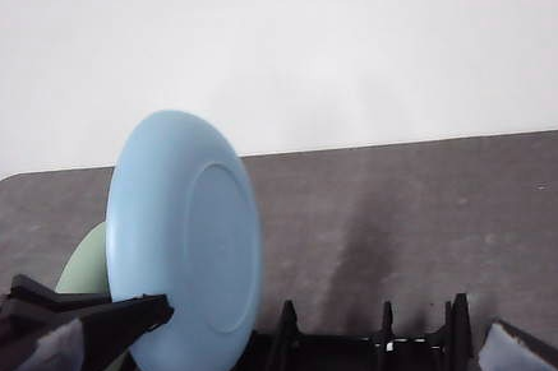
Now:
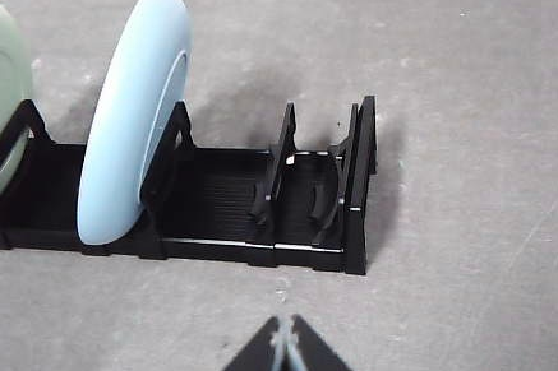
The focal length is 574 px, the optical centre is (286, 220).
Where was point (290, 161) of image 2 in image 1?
[389, 347]
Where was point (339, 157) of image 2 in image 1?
[436, 347]
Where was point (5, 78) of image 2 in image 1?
hidden
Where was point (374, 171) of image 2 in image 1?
[472, 356]
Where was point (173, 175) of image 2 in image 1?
[282, 365]
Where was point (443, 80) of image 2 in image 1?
[529, 257]
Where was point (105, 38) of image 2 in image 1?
hidden
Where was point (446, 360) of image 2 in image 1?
out of view
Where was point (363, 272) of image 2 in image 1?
out of view
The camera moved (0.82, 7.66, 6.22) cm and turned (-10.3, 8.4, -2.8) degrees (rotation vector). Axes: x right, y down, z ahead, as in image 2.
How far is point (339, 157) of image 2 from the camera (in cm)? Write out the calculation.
Same point in image 1: (436, 347)
Lens distortion: small
Corrected for the turn = (436, 347) rotated by (10.3, -8.4, 2.8) degrees = (343, 245)
Disparity in y = 245 − 157 = 88 px
Pixels from centre = 245 − 220 = 25 px
Depth = (focal length × move down − pixels from centre × move ahead) / disparity = (574 × 7.66 − 25 × 6.22) / 88 = (4396.84 − 155.5) / 88 = 4241.34 / 88 = 48.2 cm
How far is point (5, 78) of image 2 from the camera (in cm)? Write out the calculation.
Same point in image 1: hidden, so can't triangulate
Depth ≈ 47.3 cm
